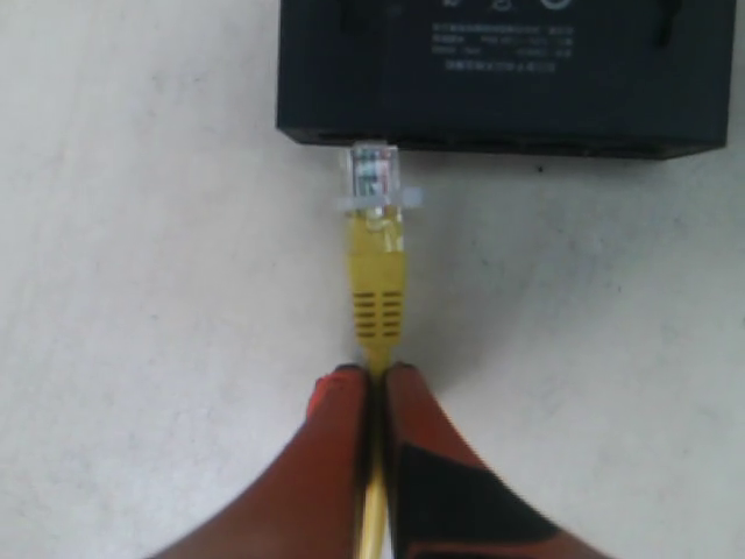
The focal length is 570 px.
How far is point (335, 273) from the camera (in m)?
0.129
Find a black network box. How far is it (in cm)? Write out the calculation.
Position in the image: (609, 78)
Endpoints: (278, 79), (729, 79)
Size in pixels = 729 − 278 = 451 px
Real size ≈ 8.0 cm
Depth = focal length × real size ÷ size in pixels = 570 × 8.0 ÷ 451 = 10.1 cm
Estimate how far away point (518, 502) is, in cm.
7.1
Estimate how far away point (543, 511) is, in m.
0.129
